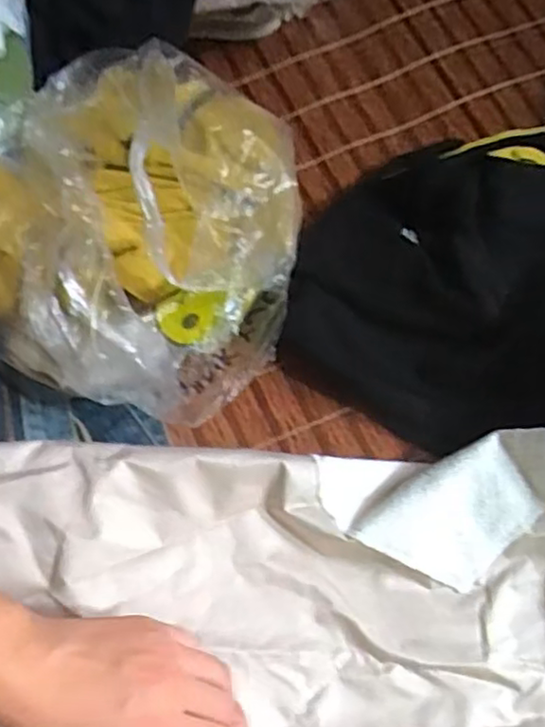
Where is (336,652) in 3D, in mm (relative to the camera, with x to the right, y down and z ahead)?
(46, 210, 454)

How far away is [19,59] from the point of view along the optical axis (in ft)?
1.980

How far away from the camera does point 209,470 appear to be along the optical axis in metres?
0.483

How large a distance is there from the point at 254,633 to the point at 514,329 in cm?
29.7

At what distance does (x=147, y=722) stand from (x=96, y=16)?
1.897ft

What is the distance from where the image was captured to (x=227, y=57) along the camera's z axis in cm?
72.8

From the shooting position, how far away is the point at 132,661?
0.356 m

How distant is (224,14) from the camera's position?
2.215ft

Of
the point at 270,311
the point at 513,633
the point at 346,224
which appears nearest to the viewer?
the point at 513,633

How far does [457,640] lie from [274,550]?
0.149 m

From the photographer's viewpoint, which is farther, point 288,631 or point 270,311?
point 270,311

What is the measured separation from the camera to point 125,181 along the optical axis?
576mm

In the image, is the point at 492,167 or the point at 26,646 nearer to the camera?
the point at 26,646

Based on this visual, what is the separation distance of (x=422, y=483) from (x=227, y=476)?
5.59 inches

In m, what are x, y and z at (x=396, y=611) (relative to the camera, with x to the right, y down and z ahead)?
(0.093, 0.185, 0.468)

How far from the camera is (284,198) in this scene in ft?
1.799

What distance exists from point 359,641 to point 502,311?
274 mm

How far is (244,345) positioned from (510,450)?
8.69 inches

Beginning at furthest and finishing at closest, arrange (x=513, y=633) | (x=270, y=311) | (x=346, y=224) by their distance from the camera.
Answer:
(x=346, y=224) → (x=270, y=311) → (x=513, y=633)

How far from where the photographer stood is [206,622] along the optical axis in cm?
45.6

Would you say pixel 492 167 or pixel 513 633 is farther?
pixel 492 167

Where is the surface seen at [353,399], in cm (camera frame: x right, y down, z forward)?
(6.8, 3.3, 55.2)

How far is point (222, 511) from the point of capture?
0.489 metres
